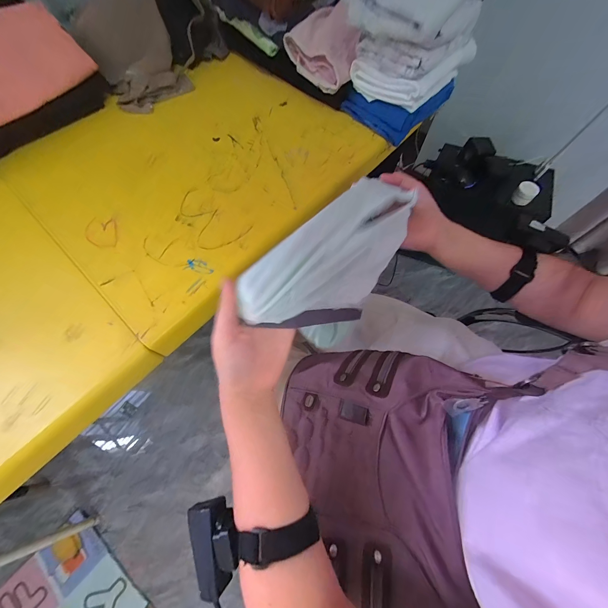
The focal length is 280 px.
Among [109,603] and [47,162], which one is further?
[109,603]

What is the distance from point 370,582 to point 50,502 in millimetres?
1055

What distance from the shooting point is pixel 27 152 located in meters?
0.436

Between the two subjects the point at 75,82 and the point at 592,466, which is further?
the point at 75,82

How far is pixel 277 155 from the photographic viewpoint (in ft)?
1.415

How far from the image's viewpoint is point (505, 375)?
385 millimetres

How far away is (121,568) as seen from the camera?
783 millimetres

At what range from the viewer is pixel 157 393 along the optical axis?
3.150 feet

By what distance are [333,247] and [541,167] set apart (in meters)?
0.896

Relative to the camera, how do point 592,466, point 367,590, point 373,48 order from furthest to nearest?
point 373,48 → point 367,590 → point 592,466

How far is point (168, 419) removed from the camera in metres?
0.927

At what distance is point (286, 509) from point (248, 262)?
26.8 cm

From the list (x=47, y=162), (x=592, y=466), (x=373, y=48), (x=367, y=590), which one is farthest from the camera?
(x=47, y=162)

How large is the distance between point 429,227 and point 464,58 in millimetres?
255

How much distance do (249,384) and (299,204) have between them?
10.07 inches

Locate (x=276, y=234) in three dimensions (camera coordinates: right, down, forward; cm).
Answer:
(-3.7, -9.3, 37.4)

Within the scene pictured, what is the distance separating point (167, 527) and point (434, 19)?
1312 mm

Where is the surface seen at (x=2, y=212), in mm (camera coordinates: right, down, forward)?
(-434, -132, 400)

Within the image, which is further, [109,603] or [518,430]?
[109,603]

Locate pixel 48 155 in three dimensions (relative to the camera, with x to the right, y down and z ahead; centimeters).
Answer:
(-40.5, -23.6, 44.1)

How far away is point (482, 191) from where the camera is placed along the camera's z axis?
0.798m

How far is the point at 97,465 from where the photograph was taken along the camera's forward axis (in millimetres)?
894

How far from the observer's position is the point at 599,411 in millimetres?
211
